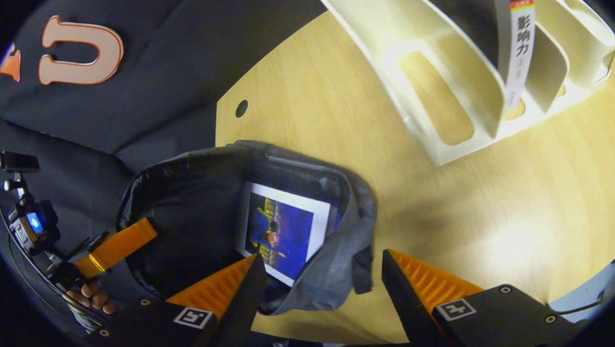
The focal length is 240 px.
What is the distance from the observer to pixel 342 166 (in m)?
0.35

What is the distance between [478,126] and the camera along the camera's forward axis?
21.7cm

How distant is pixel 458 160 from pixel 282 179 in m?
0.26

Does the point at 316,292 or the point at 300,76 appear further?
the point at 300,76

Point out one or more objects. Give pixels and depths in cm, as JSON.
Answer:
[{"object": "cream bookshelf", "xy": [427, 102], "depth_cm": 26.6}, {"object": "blue-covered book", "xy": [282, 231], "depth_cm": 35.2}, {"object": "open schoolbag", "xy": [327, 267], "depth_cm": 27.7}]

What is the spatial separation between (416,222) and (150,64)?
0.70 metres

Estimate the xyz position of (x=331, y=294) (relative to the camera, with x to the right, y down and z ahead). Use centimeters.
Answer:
(3.3, 20.2, 29.4)

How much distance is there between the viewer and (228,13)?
38.2 centimetres

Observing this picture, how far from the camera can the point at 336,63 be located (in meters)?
0.40

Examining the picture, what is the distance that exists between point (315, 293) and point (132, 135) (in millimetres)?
898

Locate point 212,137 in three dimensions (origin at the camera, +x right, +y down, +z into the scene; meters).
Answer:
(-0.347, -0.145, 0.778)

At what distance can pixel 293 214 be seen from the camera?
342mm

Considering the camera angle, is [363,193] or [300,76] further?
[300,76]

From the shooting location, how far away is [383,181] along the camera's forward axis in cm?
30.2

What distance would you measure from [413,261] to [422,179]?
17.6 centimetres

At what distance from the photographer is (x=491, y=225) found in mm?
193

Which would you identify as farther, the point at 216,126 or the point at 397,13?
the point at 216,126

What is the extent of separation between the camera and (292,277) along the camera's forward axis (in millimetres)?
331
